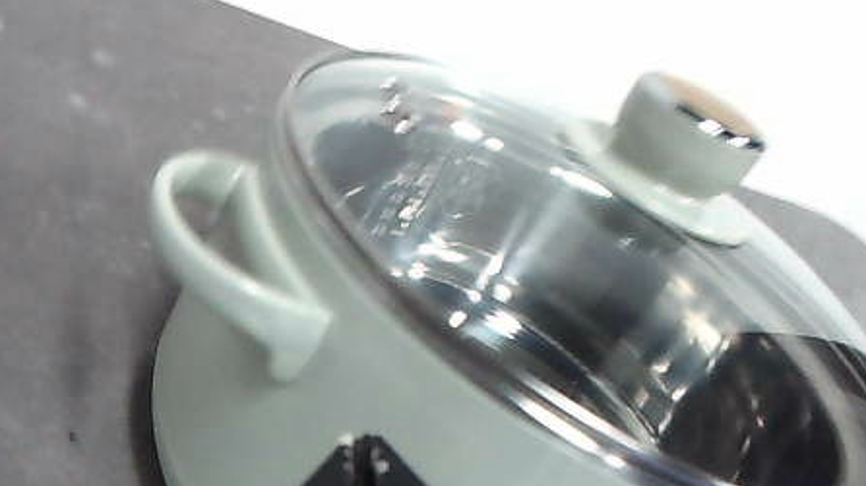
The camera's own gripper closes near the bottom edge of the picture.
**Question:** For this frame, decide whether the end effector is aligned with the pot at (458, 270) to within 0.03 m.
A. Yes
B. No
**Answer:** B. No

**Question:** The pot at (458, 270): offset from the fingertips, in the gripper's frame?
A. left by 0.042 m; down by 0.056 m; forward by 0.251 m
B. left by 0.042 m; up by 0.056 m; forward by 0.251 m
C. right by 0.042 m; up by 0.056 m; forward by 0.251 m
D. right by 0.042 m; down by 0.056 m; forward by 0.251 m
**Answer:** D. right by 0.042 m; down by 0.056 m; forward by 0.251 m

